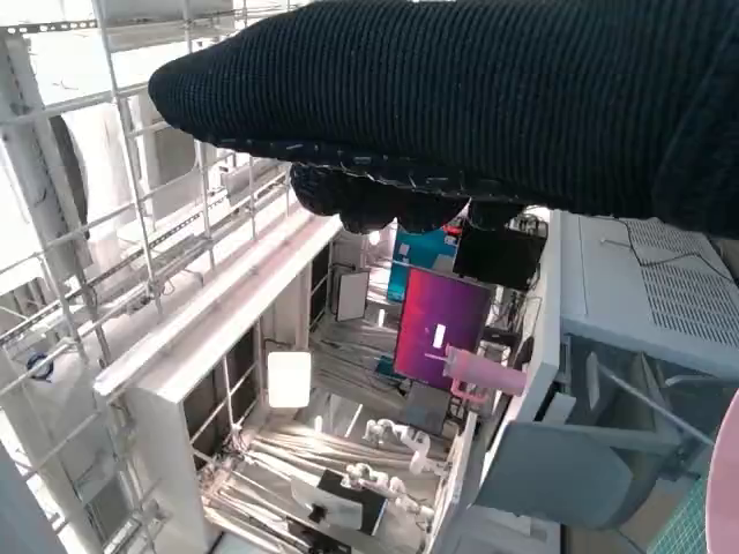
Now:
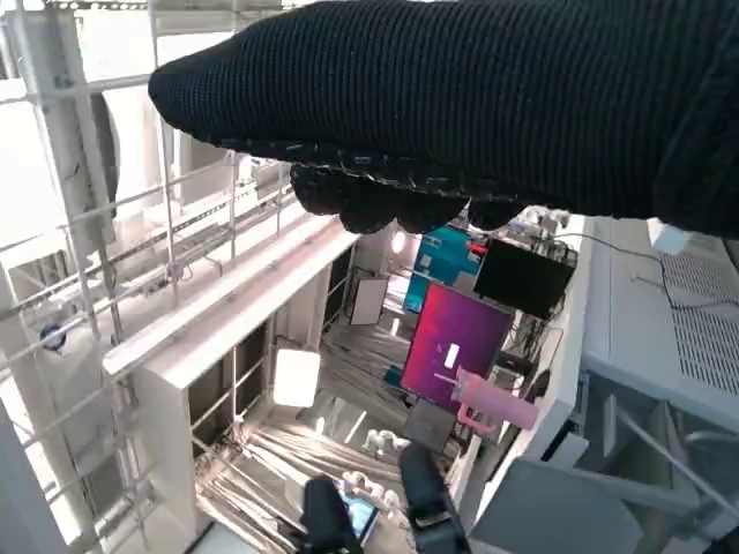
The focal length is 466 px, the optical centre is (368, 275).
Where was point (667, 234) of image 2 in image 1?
hidden
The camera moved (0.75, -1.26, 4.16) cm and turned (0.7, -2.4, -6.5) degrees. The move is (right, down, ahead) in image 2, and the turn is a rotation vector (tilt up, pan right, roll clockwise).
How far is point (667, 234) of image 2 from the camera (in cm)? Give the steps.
Same point in image 1: hidden, so can't triangulate
Estimated depth ≈ 85.8 cm
